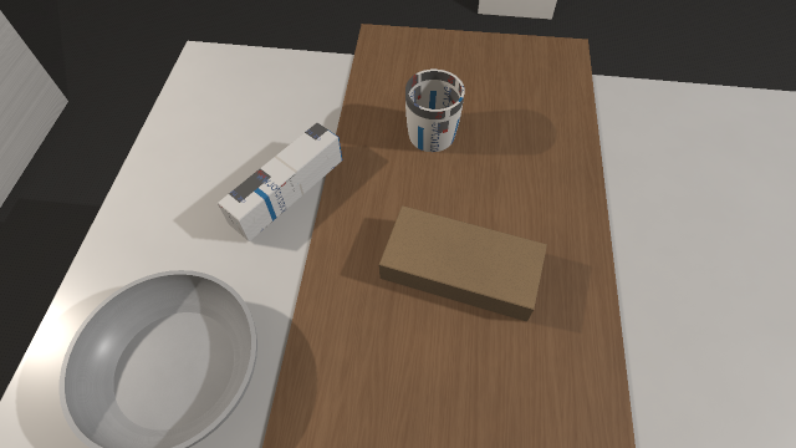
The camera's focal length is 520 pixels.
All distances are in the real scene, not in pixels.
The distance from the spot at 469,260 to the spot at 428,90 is 18.9 cm.
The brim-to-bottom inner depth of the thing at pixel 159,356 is 2.9 cm.
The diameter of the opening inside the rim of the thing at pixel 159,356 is 13.4 cm.
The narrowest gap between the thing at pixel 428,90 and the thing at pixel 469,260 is 8.4 cm.
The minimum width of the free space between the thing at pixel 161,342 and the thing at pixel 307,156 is 5.3 cm.
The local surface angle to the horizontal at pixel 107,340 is 45 degrees.
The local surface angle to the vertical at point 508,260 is 90 degrees.
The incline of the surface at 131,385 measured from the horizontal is 0 degrees.
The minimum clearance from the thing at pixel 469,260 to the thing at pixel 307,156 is 9.2 cm.
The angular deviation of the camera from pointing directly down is 32 degrees.
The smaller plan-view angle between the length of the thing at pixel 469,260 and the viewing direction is 71 degrees.
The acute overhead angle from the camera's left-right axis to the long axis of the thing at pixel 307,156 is 50 degrees.
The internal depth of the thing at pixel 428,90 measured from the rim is 5.9 cm.
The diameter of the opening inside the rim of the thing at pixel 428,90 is 5.1 cm.
